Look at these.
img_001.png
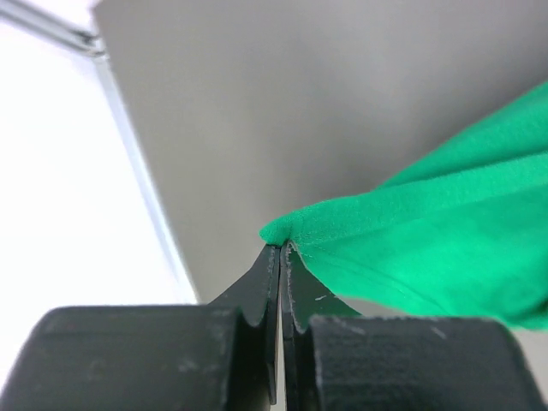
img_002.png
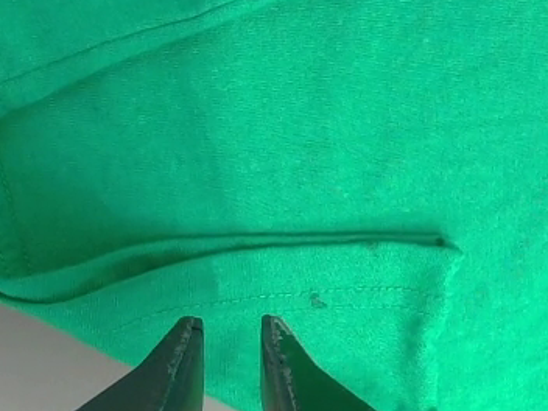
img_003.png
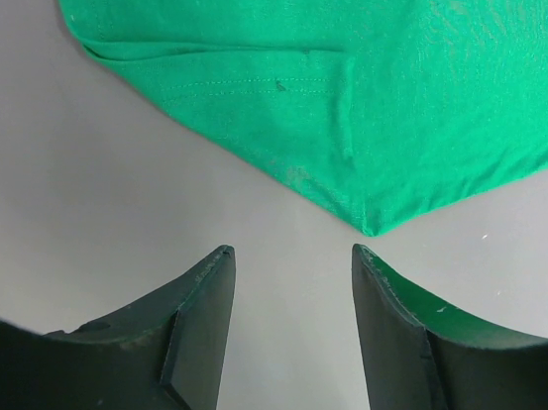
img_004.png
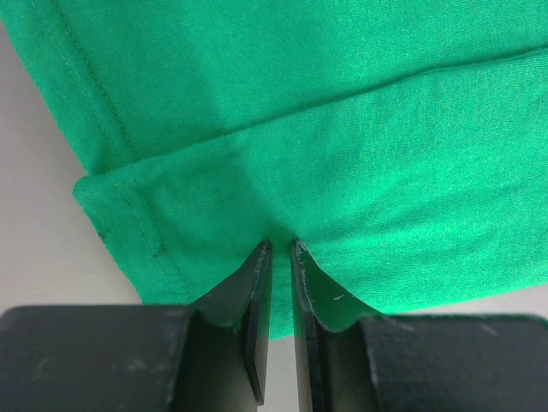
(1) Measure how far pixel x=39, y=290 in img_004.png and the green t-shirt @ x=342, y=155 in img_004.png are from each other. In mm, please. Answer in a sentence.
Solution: As the crow flies, pixel x=39, y=290 in img_004.png to the green t-shirt @ x=342, y=155 in img_004.png is 157 mm.
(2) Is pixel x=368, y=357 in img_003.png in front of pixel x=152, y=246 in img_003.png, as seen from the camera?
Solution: Yep
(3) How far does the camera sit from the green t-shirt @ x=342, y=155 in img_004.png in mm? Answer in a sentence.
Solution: The green t-shirt @ x=342, y=155 in img_004.png lies at roughly 127 mm from the camera.
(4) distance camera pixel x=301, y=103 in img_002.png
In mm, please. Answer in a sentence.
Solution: Relative to the camera, pixel x=301, y=103 in img_002.png sits at a depth of 163 mm.
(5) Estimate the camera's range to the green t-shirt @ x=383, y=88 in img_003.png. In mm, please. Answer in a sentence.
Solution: The scene depth at the green t-shirt @ x=383, y=88 in img_003.png is 221 mm.
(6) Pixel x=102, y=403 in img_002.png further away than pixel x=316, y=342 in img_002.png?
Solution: Nope
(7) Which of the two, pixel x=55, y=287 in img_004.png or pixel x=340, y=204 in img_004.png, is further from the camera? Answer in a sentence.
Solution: Between pixel x=55, y=287 in img_004.png and pixel x=340, y=204 in img_004.png, the greater distance from the camera belongs to pixel x=55, y=287 in img_004.png.
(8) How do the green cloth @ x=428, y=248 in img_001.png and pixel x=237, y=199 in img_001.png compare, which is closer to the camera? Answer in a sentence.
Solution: Weighing the green cloth @ x=428, y=248 in img_001.png against pixel x=237, y=199 in img_001.png for camera distance, the nearer is the green cloth @ x=428, y=248 in img_001.png.
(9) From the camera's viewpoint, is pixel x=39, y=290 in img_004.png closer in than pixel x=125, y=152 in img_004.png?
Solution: Nope
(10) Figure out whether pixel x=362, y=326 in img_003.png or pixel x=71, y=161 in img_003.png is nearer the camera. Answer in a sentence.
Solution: Of pixel x=71, y=161 in img_003.png and pixel x=362, y=326 in img_003.png, nearest the camera position is pixel x=362, y=326 in img_003.png.
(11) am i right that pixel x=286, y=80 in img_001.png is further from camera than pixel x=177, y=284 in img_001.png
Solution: Nope
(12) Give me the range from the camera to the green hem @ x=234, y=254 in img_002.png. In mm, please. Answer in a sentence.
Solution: Looking through the camera, the green hem @ x=234, y=254 in img_002.png is about 171 mm away.
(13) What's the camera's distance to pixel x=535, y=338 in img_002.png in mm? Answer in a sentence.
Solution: Relative to the camera, pixel x=535, y=338 in img_002.png sits at a depth of 210 mm.
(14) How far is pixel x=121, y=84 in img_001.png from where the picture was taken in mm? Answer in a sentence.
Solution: The z-distance from the camera to pixel x=121, y=84 in img_001.png is 492 mm.
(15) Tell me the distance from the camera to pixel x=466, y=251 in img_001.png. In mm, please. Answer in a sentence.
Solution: From where the picture was taken, pixel x=466, y=251 in img_001.png is about 333 mm away.
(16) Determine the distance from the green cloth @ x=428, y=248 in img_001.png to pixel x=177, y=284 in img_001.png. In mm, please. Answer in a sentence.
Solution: The distance separating the green cloth @ x=428, y=248 in img_001.png and pixel x=177, y=284 in img_001.png is roughly 363 mm.
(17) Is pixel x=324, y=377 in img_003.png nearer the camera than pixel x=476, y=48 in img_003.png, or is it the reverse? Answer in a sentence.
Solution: In the comparison between pixel x=324, y=377 in img_003.png and pixel x=476, y=48 in img_003.png, the closer to the camera is pixel x=476, y=48 in img_003.png.
